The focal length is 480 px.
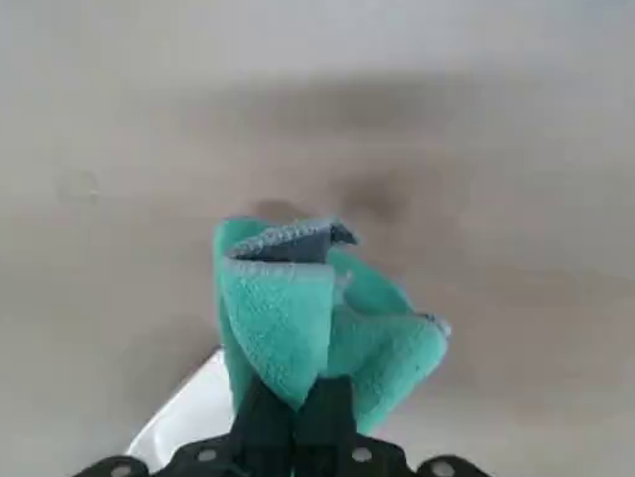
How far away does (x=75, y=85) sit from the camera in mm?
307

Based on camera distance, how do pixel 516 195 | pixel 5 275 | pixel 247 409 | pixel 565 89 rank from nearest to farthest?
pixel 247 409 → pixel 565 89 → pixel 516 195 → pixel 5 275

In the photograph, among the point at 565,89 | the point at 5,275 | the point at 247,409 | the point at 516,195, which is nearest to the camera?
the point at 247,409

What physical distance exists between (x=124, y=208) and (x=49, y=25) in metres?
0.120

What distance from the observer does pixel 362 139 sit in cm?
30.4

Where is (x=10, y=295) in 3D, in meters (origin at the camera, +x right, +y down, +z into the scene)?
(-0.243, 0.045, 0.380)

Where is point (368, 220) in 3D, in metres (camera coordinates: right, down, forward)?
(0.035, -0.012, 0.326)

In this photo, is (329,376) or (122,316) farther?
(122,316)

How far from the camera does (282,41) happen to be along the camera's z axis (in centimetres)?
28.5

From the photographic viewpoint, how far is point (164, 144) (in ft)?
1.044

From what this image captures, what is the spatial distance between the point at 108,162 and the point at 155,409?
22.2cm

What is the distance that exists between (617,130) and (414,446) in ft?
0.968

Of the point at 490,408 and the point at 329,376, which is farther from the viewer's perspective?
the point at 490,408

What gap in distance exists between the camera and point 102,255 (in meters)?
0.357

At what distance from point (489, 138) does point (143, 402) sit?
352 mm

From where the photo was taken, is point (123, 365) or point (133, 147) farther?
point (123, 365)

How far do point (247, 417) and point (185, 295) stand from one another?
10.29 inches

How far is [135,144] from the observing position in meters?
0.319

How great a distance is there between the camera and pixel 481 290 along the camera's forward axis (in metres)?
0.341

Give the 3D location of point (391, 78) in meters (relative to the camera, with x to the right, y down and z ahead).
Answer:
(0.045, -0.096, 0.288)

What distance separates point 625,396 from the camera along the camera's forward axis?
368 millimetres

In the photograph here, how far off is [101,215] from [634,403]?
1.436 ft

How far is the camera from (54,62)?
0.302 meters
